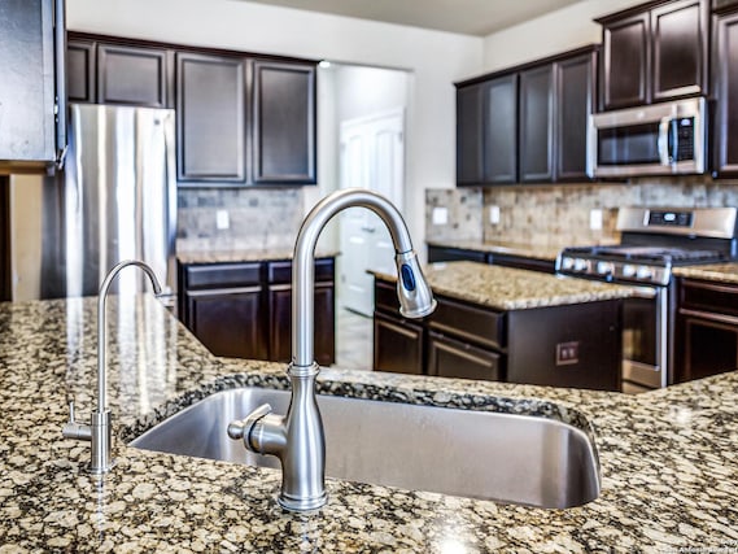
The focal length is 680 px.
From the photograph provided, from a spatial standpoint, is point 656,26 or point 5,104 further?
point 656,26

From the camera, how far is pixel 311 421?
0.83m

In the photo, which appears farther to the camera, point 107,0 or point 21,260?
point 107,0

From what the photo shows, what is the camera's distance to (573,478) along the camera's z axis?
119cm

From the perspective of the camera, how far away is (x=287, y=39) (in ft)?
16.5

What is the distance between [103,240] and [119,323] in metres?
1.87

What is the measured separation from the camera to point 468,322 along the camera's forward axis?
2.66 metres

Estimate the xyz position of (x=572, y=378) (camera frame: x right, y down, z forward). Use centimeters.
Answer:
(80, 40, 267)

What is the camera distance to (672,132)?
3785mm

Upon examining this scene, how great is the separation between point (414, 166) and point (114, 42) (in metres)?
2.54

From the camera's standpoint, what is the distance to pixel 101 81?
4.10 m

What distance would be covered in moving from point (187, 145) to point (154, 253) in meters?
0.84

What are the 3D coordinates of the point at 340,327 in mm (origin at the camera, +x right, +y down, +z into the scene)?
(-280, 495, 6630)

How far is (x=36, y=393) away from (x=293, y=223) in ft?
13.0

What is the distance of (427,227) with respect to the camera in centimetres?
574

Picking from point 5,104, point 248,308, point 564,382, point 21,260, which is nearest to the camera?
point 5,104

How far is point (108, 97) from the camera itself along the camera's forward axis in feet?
13.5

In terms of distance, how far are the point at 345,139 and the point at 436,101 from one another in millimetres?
1879

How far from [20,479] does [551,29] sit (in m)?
5.10

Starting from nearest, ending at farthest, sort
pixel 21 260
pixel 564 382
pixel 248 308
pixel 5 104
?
pixel 5 104, pixel 564 382, pixel 21 260, pixel 248 308

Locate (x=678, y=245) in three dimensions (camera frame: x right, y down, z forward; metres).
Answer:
(1.93, -0.19, 4.24)

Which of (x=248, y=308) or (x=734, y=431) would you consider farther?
(x=248, y=308)

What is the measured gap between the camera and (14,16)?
1067mm
